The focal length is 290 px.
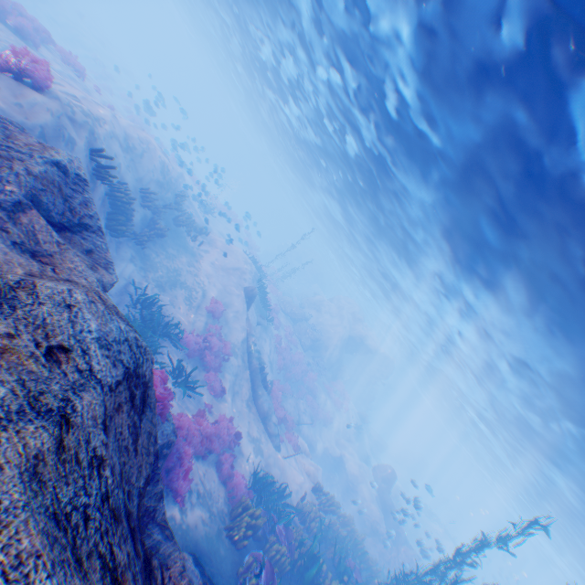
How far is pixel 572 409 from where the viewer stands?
12594 mm

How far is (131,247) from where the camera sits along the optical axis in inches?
525

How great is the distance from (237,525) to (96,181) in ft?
37.6

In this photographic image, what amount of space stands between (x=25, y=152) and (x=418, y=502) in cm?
2089

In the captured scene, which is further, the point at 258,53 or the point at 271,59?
the point at 258,53

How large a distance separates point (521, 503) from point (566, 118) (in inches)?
1800

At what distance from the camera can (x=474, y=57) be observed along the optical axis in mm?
7211

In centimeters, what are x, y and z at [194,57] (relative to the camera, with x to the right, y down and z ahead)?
(-2631, -6302, 7831)

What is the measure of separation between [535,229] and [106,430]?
11177 mm

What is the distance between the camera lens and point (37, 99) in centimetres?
720

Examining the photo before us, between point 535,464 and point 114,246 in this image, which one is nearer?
point 114,246

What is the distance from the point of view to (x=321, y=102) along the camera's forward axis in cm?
1773

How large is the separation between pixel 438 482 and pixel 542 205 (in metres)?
66.1

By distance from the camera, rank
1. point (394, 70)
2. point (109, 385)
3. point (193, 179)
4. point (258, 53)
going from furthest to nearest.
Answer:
point (193, 179)
point (258, 53)
point (394, 70)
point (109, 385)

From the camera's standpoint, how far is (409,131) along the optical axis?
37.3 ft

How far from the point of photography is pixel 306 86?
720 inches

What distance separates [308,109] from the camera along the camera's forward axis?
2050 centimetres

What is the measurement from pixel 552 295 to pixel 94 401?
12540 mm

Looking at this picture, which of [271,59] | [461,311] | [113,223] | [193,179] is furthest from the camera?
[193,179]

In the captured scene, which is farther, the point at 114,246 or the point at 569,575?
the point at 569,575

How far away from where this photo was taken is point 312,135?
23.5 meters

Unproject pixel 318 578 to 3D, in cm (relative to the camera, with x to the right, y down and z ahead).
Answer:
(90, 986, 1010)

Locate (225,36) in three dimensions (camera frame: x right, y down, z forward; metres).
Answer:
(-6.98, -26.65, 30.41)
